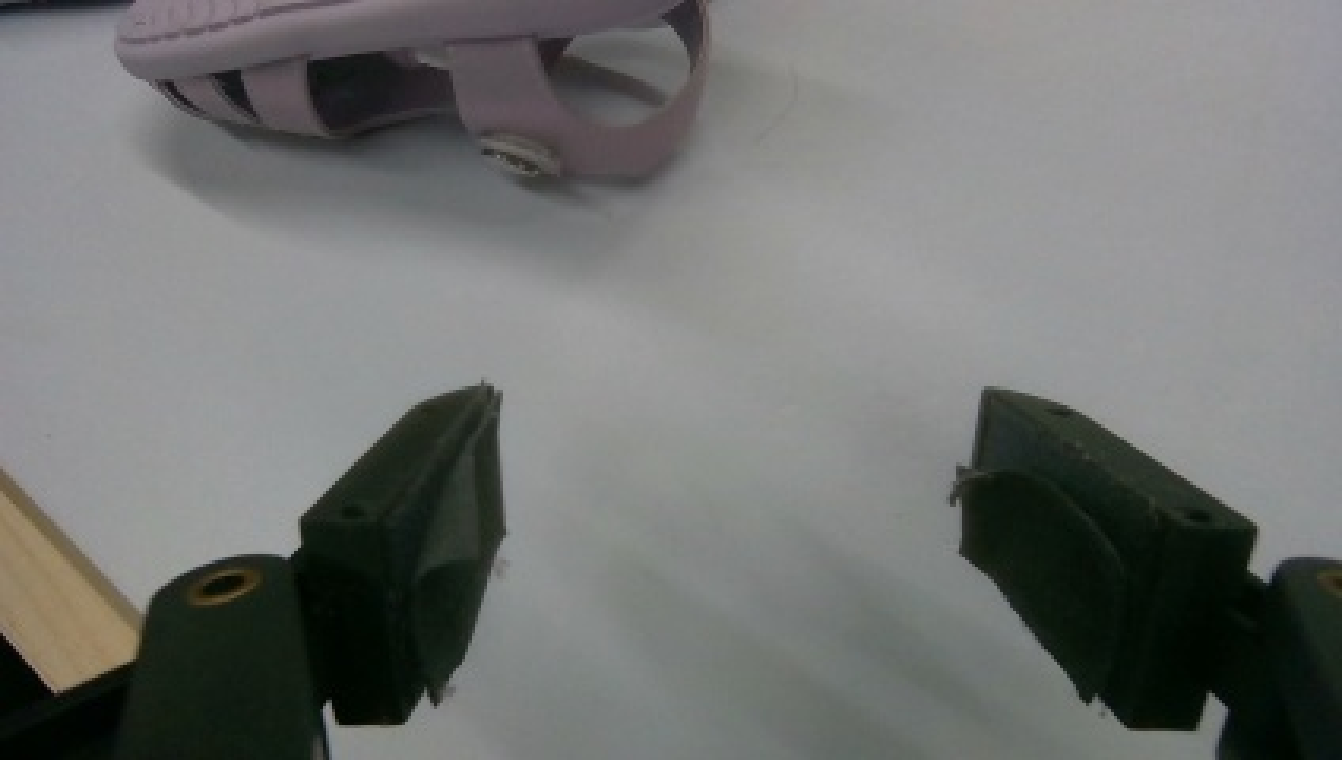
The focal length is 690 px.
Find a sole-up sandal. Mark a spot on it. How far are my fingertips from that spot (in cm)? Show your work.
Where the fingertips would meet: pixel (724, 419), depth ≈ 11.2 cm
Sole-up sandal: pixel (299, 68), depth ≈ 16.3 cm
Ahead = object depth - fingertip depth = 16.3 - 11.2 = 5.1 cm
Right of the fingertips ≈ -9.7 cm
Down from the fingertips ≈ -8.1 cm
Straight-line distance = √(ahead² + right² + down²) = √(5.1² + (-9.7)² + (-8.1)²) = 13.6 cm
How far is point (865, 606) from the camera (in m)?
0.127
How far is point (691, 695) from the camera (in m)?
0.119
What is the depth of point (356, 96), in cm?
19.4
